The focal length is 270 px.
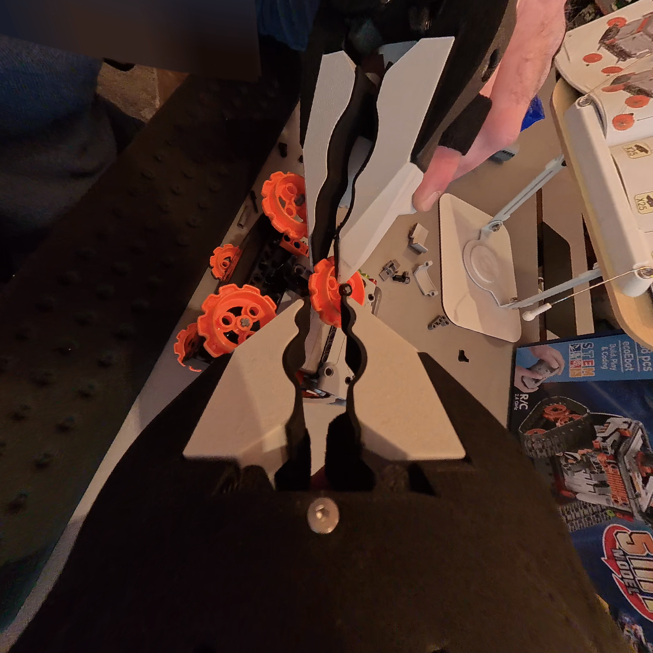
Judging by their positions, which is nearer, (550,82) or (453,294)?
(453,294)

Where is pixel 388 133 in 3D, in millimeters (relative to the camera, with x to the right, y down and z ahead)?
(26, -82, 116)

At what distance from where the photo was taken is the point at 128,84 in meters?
1.038

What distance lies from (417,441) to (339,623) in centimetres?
3.7

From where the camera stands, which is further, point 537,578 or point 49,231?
point 49,231

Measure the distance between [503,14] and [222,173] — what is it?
0.238 meters

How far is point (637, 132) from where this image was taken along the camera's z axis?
26.3 centimetres

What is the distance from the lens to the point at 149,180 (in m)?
0.231

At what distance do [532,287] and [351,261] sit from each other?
0.497m

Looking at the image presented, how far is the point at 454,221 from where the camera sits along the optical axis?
432 mm

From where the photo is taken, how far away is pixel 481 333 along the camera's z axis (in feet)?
1.294

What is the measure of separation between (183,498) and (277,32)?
41.3 cm

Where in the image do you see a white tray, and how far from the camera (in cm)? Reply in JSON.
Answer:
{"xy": [477, 275], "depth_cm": 41.5}

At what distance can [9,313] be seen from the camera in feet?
0.571

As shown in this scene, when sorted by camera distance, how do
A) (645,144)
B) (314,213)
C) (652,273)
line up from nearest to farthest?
(314,213), (652,273), (645,144)

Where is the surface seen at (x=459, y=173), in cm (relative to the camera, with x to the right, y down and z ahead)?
(7.5, -8.6, 15.4)

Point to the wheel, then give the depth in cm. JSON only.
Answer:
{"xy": [325, 286], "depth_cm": 14.2}

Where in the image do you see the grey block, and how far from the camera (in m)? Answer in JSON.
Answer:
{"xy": [328, 367], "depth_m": 0.175}

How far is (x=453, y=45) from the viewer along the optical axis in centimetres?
9.9

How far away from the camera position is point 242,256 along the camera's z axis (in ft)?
0.567
